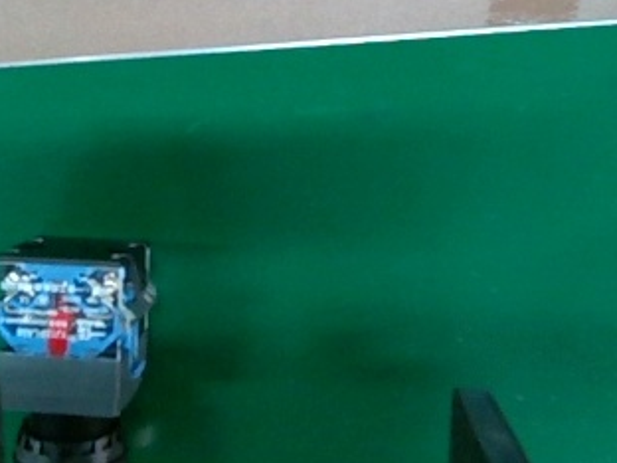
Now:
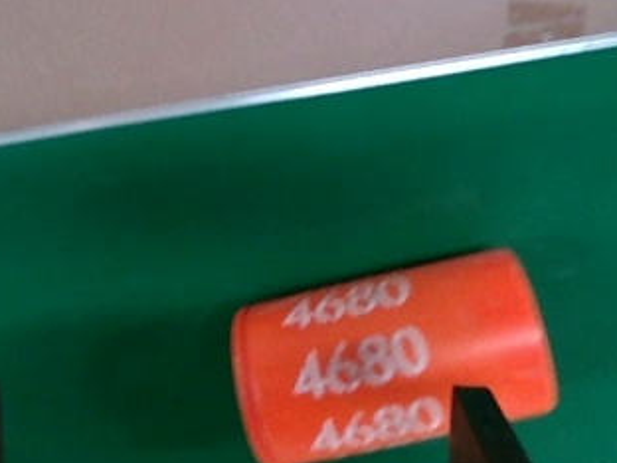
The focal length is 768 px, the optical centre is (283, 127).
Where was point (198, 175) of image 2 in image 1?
[116, 130]
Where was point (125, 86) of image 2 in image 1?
[67, 36]
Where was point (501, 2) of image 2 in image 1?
out of view
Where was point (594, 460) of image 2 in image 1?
out of view
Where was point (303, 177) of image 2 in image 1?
[234, 143]
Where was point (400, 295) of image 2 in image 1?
moved
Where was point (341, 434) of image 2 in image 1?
moved
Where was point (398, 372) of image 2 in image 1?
moved
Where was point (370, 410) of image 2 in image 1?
moved
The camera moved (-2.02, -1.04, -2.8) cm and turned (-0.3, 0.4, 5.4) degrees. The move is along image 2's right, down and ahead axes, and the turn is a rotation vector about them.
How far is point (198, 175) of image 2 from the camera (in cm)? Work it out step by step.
Match in image 1: (116, 130)
Lens distortion: small
Without the rotation = (116, 130) rotated by (0.3, -0.4, -5.4) degrees = (111, 142)
Parallax in x = 111 − 198 = -87 px
Pixels from centre = 111 − 283 = -172 px
Depth = (focal length × move right − pixels from centre × move ahead) ÷ parallax = (768 × (-2.02) − (-172) × (-2.8)) ÷ (-87) = (-1551.36 − 481.6) ÷ (-87) = -2032.96 ÷ (-87) = 23.4 cm
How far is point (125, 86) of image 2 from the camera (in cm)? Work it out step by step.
Match in image 1: (67, 36)
Lens distortion: small
Without the rotation = (67, 36) rotated by (0.3, -0.4, -5.4) degrees = (53, 53)
Parallax in x = 53 − 125 = -72 px
Pixels from centre = 53 − 283 = -230 px
Depth = (focal length × move right − pixels from centre × move ahead) ÷ parallax = (768 × (-2.02) − (-230) × (-2.8)) ÷ (-72) = (-1551.36 − 644) ÷ (-72) = -2195.36 ÷ (-72) = 30.5 cm
